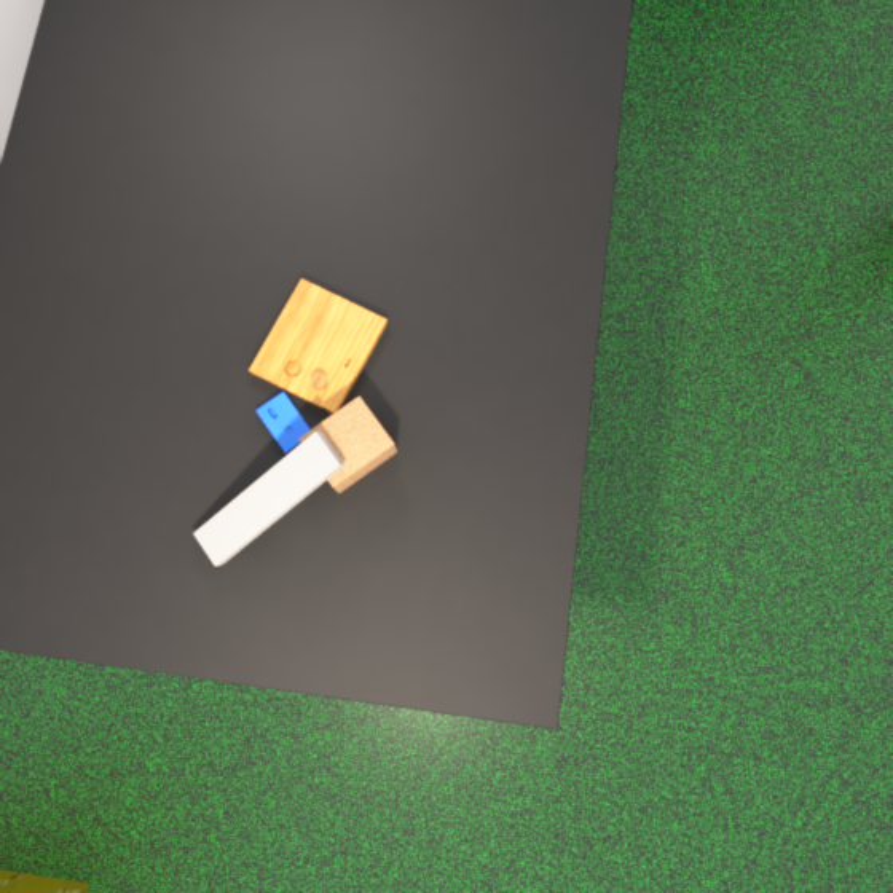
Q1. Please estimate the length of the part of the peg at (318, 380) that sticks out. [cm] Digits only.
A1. 1

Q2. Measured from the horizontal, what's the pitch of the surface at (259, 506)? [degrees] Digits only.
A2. 17

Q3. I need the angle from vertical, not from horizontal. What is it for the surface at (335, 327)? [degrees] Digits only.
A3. 90

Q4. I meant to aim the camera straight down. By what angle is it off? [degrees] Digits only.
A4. 11

